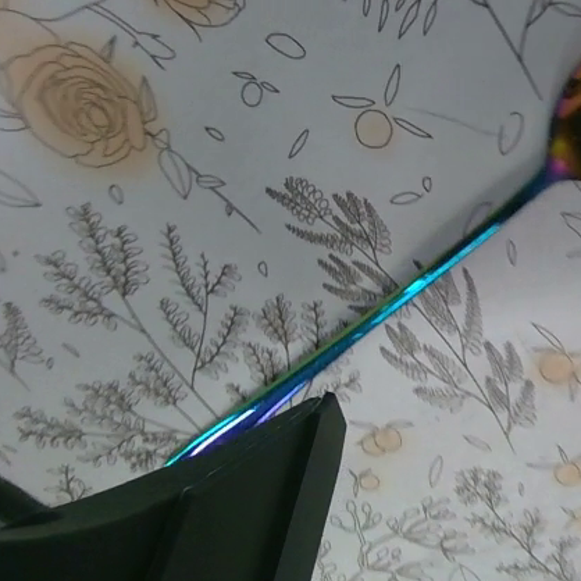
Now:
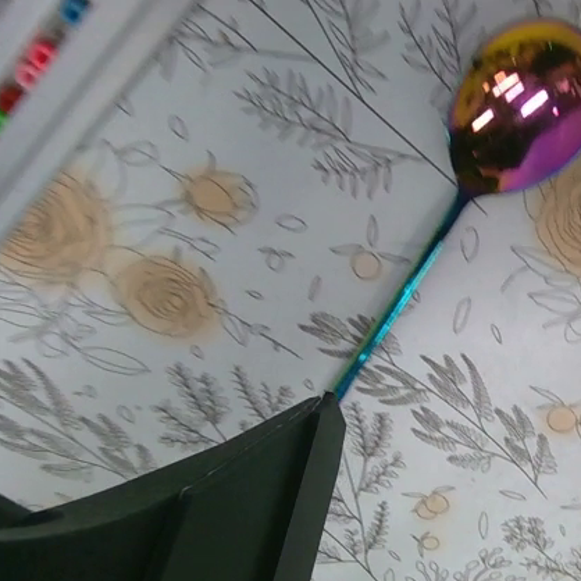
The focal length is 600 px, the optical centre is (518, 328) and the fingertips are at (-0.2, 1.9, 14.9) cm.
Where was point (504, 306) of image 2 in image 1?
[529, 221]
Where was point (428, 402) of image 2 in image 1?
[408, 319]
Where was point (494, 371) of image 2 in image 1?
[495, 297]
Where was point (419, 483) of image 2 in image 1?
[372, 412]
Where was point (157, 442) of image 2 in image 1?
[37, 305]
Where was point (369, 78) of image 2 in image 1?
out of view
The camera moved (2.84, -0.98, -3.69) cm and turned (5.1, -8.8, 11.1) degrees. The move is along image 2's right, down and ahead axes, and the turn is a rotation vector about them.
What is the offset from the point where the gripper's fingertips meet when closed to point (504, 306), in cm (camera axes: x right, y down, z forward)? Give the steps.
Match in image 1: (529, 221)
Lens distortion: small
Without the rotation = (529, 221) rotated by (-5.1, 8.8, -11.1) degrees = (605, 265)
Shift in x = 605 − 504 = 101 px
Pixels from centre = 605 − 518 = 87 px
Depth = (focal length × move right − pixels from centre × move ahead) / shift = (600 × 2.84 − 87 × (-3.69)) / 101 = (1704 − (-321.03)) / 101 = 2025.03 / 101 = 20.0 cm
Right of the camera = (x − centre x) × depth / focal length = (504 − 518) × 20.0 / 600 = -0.5 cm
Down from the camera = (y − centre y) × depth / focal length = (306 − 328) × 20.0 / 600 = -0.7 cm
Offset = (right, down, depth) − fingertips = (-0.5, -0.7, 20.0) − (-0.2, 1.9, 14.9) = (-0.3, -2.6, 5.1) cm
Is that point where the fingertips would close? no
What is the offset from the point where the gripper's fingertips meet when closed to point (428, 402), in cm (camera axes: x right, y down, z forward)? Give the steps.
Match in image 1: (408, 319)
Lens distortion: small
Without the rotation = (408, 319) rotated by (-5.1, 8.8, -11.1) degrees = (506, 384)
Shift in x = 506 − 428 = 78 px
Pixels from centre = 506 − 518 = -12 px
Depth = (focal length × move right − pixels from centre × move ahead) / shift = (600 × 2.84 − (-12) × (-3.69)) / 78 = (1704 − 44.28) / 78 = 1659.72 / 78 = 21.3 cm
Right of the camera = (x − centre x) × depth / focal length = (428 − 518) × 21.3 / 600 = -3.2 cm
Down from the camera = (y − centre y) × depth / focal length = (402 − 328) × 21.3 / 600 = 2.6 cm
Offset = (right, down, depth) − fingertips = (-3.2, 2.6, 21.3) − (-0.2, 1.9, 14.9) = (-3.0, 0.7, 6.4) cm
Is that point where the fingertips would close? no
